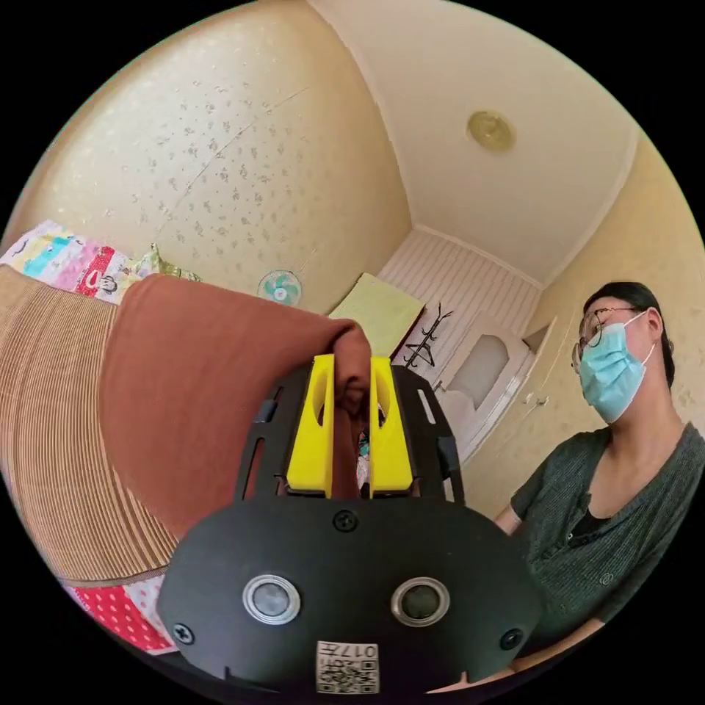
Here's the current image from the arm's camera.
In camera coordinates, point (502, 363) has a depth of 2463 mm.
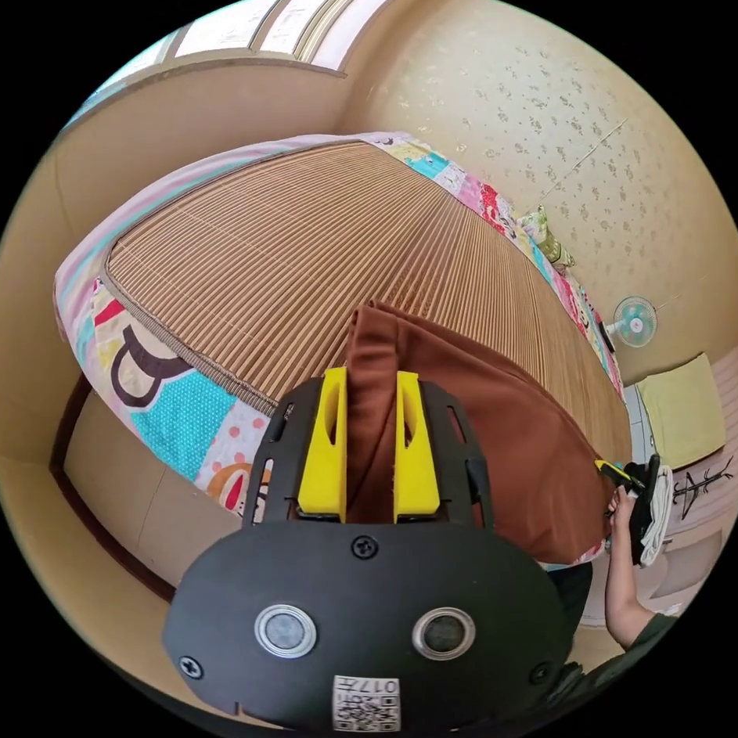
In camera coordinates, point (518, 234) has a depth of 858 mm.
